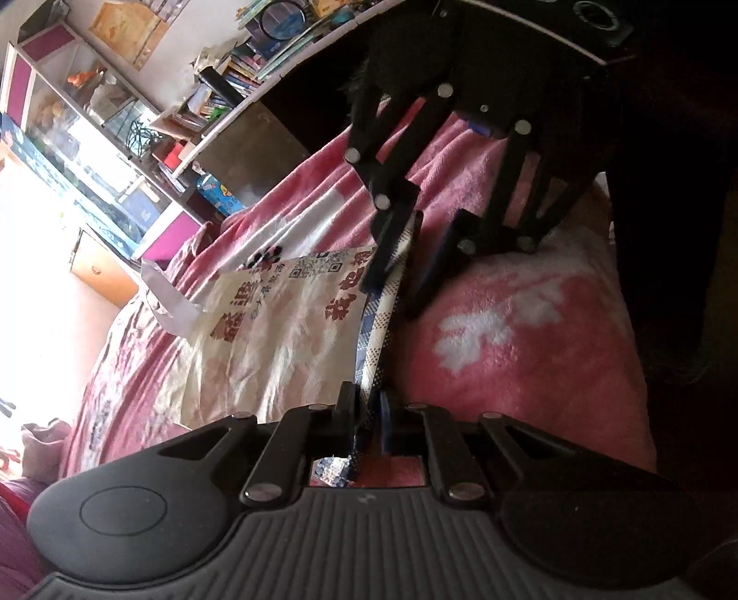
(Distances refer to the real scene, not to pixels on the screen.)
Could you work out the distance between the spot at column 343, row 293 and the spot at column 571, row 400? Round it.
0.15 meters
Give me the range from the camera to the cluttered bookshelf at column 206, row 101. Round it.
1.19 meters
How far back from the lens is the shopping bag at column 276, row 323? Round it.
0.24 meters
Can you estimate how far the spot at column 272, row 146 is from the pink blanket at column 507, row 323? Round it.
1.01 meters
